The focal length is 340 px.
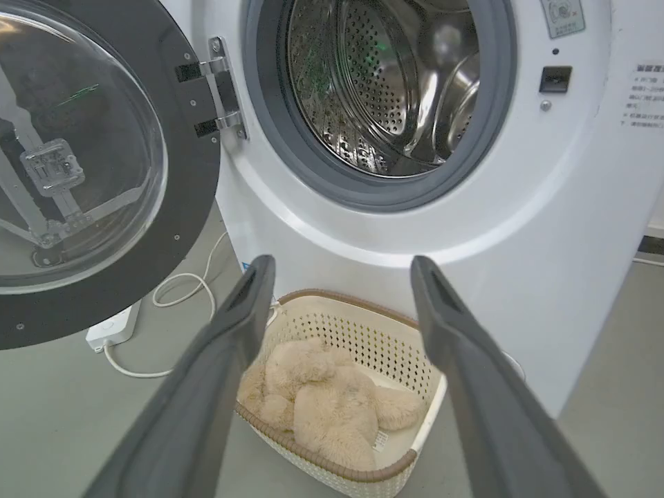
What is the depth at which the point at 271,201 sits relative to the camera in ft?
1.861

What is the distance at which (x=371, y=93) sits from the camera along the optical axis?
70.7 centimetres

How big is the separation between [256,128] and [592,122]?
0.413 meters

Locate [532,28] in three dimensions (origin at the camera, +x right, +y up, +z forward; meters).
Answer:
(0.167, 0.184, 0.275)

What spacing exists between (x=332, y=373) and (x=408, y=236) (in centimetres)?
21.9

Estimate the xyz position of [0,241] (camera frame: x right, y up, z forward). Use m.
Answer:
(-0.378, 0.009, 0.376)

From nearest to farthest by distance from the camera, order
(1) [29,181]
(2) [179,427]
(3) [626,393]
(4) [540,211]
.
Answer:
(2) [179,427], (4) [540,211], (1) [29,181], (3) [626,393]

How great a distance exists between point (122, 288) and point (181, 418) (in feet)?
1.647

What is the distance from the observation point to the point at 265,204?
567 millimetres

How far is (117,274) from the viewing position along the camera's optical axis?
47.5 cm

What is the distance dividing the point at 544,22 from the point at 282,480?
0.624m

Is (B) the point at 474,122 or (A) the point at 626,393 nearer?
(B) the point at 474,122

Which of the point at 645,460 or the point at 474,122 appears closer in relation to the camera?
the point at 474,122

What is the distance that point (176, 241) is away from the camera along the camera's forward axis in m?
0.517

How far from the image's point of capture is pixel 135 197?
1.507ft

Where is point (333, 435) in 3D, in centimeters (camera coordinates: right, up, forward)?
(0.2, -24.4, 44.7)

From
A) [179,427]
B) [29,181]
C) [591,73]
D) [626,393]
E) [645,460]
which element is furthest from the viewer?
[626,393]

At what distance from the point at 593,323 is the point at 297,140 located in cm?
44.5

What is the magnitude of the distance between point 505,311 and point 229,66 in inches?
19.39

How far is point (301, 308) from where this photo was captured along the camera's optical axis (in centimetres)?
60.6

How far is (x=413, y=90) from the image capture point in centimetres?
70.5

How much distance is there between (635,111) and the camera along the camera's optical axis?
9.93 inches

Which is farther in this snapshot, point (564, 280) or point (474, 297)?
point (474, 297)
